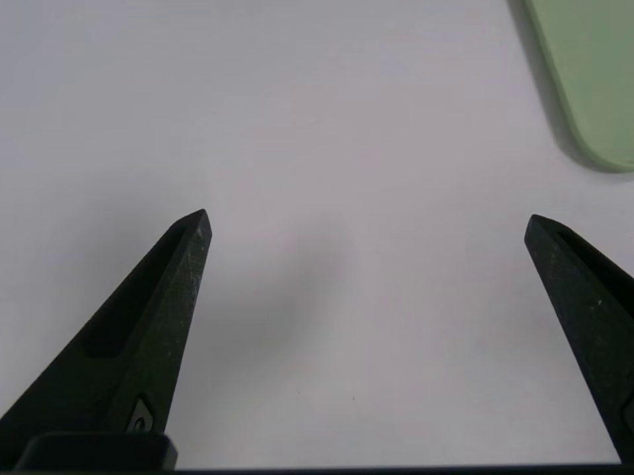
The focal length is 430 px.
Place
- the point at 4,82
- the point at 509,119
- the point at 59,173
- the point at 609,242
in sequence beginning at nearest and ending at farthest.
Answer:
the point at 609,242
the point at 509,119
the point at 59,173
the point at 4,82

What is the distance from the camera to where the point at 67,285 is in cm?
29.0

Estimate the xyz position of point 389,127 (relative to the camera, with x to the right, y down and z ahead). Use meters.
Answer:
(0.048, -0.073, 0.280)

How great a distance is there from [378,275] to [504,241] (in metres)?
0.080

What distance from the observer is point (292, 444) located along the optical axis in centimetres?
24.8

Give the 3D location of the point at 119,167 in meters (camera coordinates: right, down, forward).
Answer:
(-0.137, -0.049, 0.302)

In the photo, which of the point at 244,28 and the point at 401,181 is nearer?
the point at 401,181

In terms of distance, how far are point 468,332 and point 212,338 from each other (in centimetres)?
15.6

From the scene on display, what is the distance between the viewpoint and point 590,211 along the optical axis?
9.86 inches

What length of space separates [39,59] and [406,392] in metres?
0.358

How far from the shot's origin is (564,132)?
26.3 centimetres

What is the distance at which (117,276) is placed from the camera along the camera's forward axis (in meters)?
0.287

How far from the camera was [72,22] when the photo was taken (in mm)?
334

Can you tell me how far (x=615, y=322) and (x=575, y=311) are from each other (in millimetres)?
16

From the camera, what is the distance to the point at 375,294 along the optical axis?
259 mm

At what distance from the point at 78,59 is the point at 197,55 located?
3.69 inches

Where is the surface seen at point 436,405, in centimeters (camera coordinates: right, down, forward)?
(6.9, 9.7, 24.1)

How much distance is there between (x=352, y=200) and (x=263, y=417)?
0.472 ft

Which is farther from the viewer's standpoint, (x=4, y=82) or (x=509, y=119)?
(x=4, y=82)

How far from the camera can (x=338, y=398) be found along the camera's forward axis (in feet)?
0.820

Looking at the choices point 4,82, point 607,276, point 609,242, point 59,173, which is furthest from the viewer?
point 4,82

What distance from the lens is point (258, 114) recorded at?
296 millimetres

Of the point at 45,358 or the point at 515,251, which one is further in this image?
the point at 45,358
